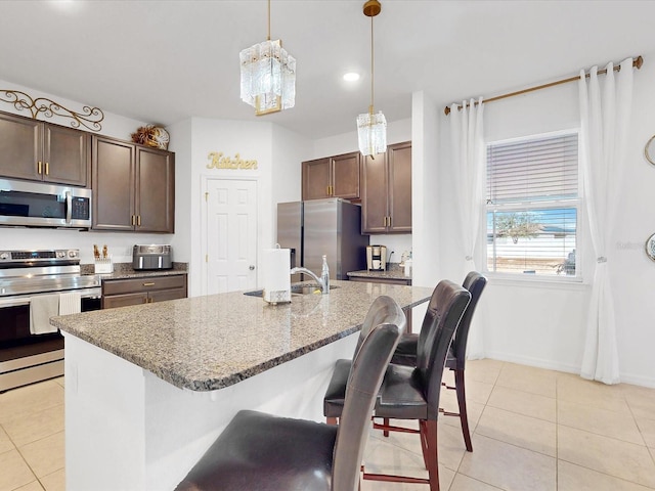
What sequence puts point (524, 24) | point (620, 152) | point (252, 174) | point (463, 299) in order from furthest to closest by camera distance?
point (252, 174) > point (620, 152) > point (524, 24) > point (463, 299)

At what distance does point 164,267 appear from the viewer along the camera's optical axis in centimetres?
394

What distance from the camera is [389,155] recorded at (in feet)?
12.5

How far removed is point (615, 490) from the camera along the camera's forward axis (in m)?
1.63

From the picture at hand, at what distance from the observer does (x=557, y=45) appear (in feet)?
8.35

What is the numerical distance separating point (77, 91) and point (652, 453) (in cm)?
526

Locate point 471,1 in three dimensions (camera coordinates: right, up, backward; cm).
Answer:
(89, 151, -208)

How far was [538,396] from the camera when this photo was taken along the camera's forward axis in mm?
2607

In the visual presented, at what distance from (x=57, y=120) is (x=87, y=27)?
1521mm

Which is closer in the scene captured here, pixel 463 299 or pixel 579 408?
pixel 463 299

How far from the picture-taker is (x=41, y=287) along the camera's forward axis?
9.62 ft

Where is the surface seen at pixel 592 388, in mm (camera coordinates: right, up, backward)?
(2154, -1162, -2736)

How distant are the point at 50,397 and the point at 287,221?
2.68 meters

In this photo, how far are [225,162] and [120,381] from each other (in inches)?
134

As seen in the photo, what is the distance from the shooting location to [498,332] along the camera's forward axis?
11.2 feet

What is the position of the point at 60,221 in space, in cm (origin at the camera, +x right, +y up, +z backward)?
(-253, 23, -319)

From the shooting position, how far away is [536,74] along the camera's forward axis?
296cm

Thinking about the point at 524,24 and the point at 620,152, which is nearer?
the point at 524,24

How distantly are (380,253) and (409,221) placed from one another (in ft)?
1.85

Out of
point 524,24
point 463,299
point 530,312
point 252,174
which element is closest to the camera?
point 463,299

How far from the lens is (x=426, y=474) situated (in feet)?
5.63

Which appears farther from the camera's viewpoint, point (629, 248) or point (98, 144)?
point (98, 144)

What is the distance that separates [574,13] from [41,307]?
456 centimetres
